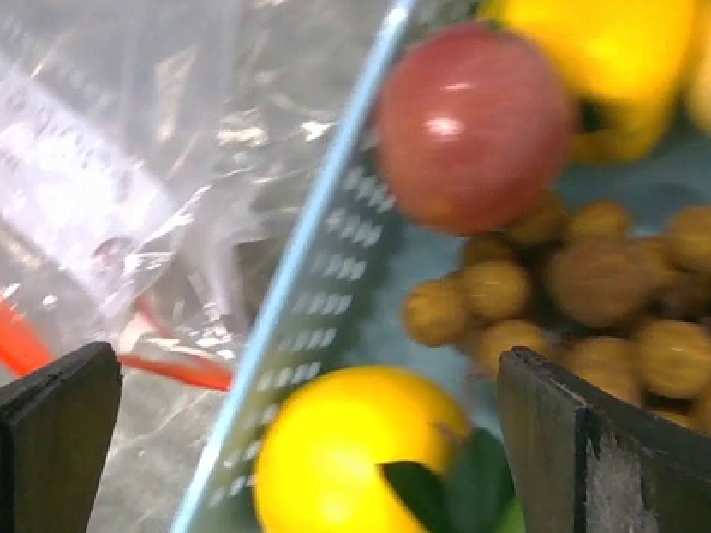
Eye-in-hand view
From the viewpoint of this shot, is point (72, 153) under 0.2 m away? no
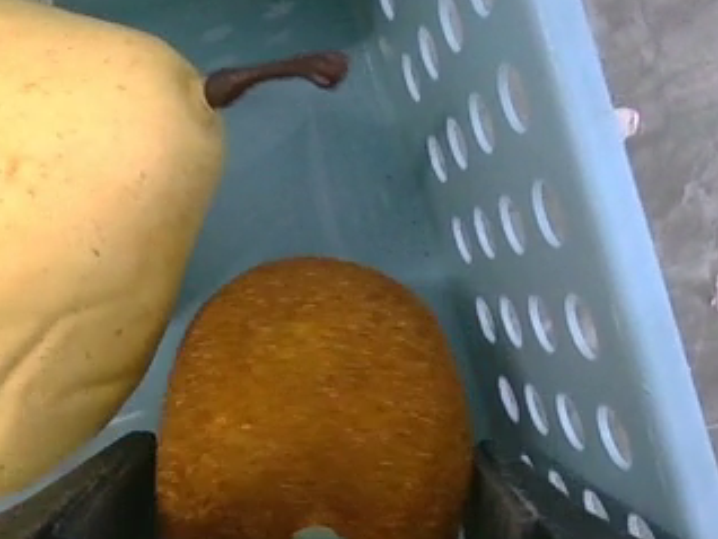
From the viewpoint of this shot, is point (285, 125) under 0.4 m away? yes
